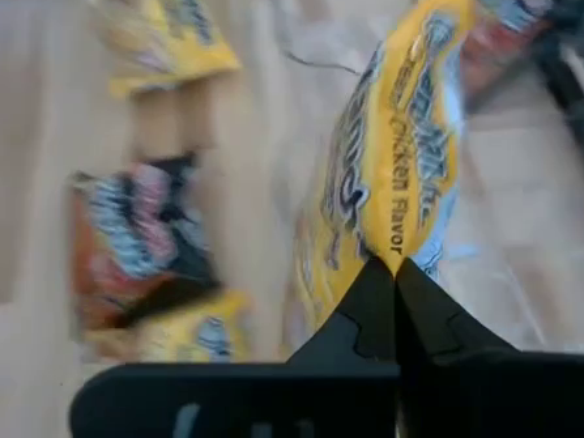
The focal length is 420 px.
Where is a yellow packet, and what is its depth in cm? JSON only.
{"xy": [158, 30], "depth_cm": 41.2}
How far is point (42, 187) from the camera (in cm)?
37.9
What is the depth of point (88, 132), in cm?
40.3
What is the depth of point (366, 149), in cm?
11.8
